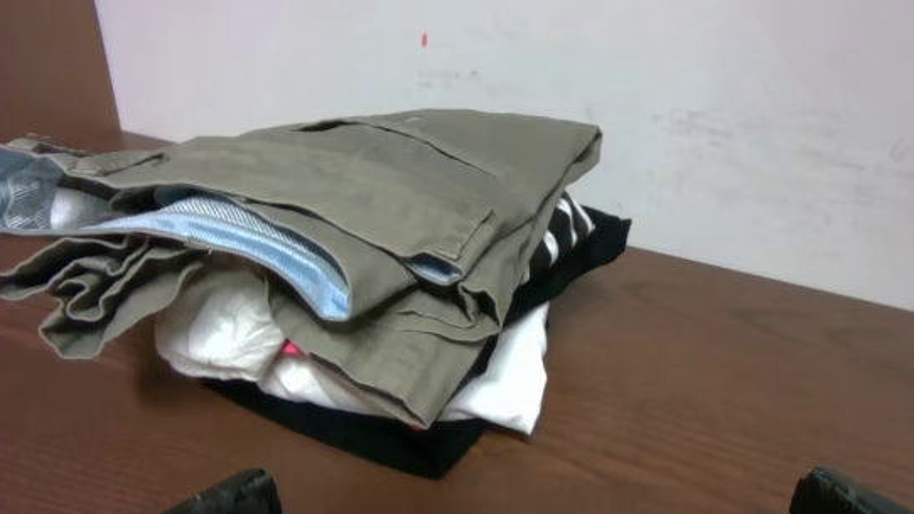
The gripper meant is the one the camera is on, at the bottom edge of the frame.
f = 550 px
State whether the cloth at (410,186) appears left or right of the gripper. left
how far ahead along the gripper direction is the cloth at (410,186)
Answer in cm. 19.2 cm
